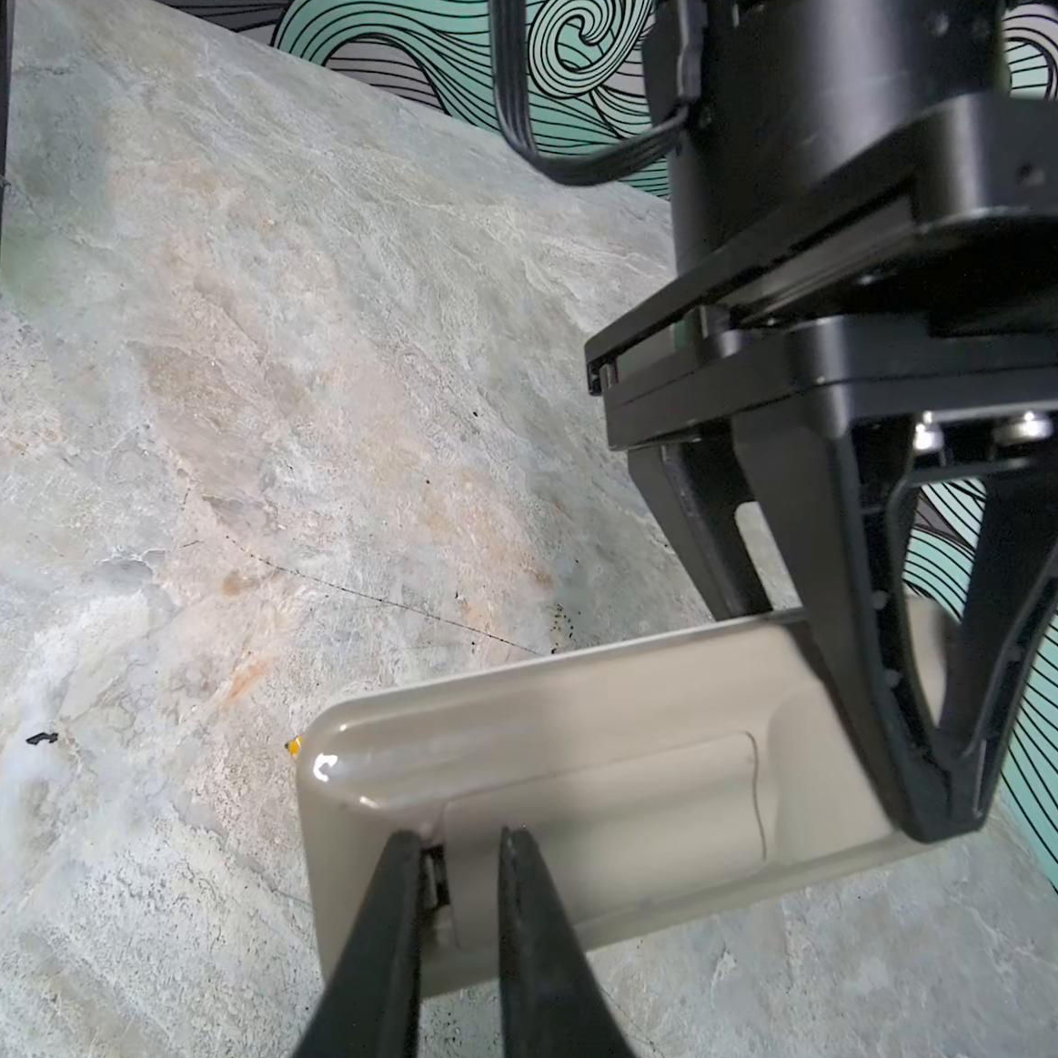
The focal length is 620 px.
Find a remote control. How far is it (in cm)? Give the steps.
Pixel: (599, 762)
Edge pixels: (307, 873), (837, 717)
Span in pixels = √((837 − 307)² + (873 − 717)²) = 552 px
Actual span ≈ 9.4 cm
Distance from the camera = focal length × actual span ÷ span in pixels = 620 × 9.4 ÷ 552 = 10.6 cm
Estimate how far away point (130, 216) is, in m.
0.35
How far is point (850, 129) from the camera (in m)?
0.10
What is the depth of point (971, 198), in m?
0.07
